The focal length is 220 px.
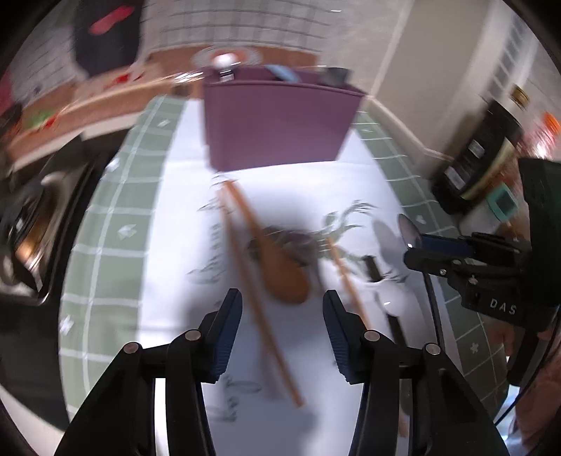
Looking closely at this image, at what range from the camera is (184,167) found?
0.225 metres

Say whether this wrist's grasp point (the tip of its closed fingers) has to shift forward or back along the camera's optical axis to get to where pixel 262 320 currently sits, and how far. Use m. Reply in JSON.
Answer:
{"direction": "forward", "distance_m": 0.022}

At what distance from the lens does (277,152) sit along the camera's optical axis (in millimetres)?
234

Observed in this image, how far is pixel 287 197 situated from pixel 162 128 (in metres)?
0.213

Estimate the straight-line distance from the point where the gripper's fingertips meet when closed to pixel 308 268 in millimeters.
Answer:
60

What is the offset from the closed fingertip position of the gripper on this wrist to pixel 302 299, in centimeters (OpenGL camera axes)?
(1.6, -1.4, -3.3)

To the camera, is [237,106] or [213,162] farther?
[213,162]

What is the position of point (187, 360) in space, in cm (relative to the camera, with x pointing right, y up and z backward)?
(-3.3, -4.3, -6.1)

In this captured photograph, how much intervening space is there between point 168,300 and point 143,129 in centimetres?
24.6

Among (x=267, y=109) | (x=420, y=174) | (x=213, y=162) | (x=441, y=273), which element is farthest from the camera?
(x=420, y=174)

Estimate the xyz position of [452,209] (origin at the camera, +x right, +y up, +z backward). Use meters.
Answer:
(0.286, 0.046, -0.276)

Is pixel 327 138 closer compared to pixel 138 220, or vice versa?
pixel 138 220

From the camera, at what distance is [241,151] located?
0.215 metres

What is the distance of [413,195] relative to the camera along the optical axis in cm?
26.8

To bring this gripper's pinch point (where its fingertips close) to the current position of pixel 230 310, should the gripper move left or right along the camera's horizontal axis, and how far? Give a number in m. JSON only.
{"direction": "left", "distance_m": 0.024}

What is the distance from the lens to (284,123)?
202mm

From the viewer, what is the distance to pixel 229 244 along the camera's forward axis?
18.5 cm

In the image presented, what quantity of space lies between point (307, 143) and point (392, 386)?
24.6 cm

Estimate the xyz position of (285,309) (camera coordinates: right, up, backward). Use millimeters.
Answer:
(3, -56, -161)

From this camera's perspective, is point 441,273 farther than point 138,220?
No

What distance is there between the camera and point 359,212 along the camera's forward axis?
23.6cm

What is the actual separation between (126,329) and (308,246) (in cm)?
17.1

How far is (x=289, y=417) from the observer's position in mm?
114

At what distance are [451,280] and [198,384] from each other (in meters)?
0.158

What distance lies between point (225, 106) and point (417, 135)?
32.1 centimetres

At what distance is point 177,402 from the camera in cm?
4.2

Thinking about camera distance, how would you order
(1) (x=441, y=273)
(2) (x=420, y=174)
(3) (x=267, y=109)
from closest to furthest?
(1) (x=441, y=273), (3) (x=267, y=109), (2) (x=420, y=174)
